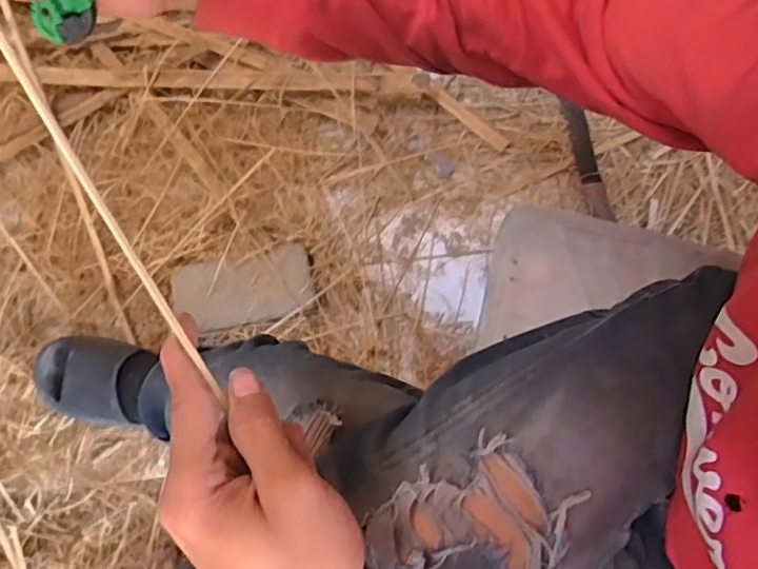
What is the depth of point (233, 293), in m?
0.876
